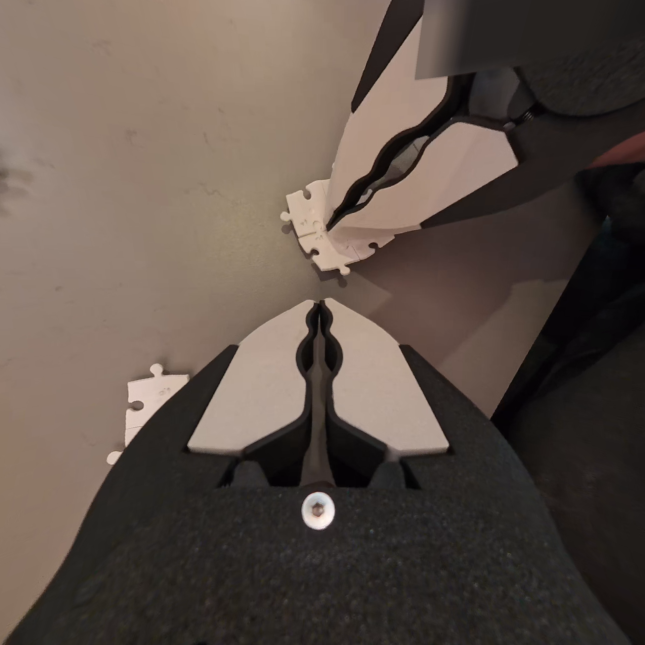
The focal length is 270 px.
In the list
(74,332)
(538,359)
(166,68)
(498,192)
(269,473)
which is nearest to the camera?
(269,473)

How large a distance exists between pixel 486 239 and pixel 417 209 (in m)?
0.097

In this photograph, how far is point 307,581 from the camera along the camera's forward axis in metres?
0.041

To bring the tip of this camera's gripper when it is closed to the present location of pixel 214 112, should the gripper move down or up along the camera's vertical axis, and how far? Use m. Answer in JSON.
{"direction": "up", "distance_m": 0.117}

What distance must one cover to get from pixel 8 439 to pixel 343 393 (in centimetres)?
16.6

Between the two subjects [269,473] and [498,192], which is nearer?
[269,473]

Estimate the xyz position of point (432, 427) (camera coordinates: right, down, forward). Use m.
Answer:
(0.028, 0.026, 0.068)

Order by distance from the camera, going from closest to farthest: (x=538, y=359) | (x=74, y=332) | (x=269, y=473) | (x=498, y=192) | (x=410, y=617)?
(x=410, y=617) < (x=269, y=473) < (x=498, y=192) < (x=74, y=332) < (x=538, y=359)

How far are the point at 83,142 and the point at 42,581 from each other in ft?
0.716

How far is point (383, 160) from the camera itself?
12.7 centimetres

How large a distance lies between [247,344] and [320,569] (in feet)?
0.219

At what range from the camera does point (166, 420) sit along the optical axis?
0.070 m

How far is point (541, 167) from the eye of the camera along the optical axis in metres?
0.094

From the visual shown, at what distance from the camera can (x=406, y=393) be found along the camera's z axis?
0.253ft

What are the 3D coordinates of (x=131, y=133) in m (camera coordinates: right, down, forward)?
(-0.108, -0.107, 0.154)

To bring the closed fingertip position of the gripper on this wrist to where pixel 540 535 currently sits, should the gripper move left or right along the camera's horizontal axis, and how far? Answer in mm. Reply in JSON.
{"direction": "right", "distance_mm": 41}

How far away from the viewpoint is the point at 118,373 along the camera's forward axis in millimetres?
139

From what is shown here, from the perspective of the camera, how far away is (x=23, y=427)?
0.424 feet

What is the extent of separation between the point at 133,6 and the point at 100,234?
143 mm

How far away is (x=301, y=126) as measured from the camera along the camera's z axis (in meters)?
0.173

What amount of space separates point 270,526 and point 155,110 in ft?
0.697

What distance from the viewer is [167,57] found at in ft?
0.532

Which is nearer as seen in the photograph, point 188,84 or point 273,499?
point 273,499

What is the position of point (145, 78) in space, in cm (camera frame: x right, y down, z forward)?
(-10.4, -14.3, 15.8)

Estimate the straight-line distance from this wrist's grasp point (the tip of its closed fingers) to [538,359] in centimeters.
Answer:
17.1

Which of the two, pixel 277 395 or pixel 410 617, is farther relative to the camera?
pixel 277 395

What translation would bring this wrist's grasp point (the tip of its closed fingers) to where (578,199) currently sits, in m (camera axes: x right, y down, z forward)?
(0.197, -0.084, 0.063)
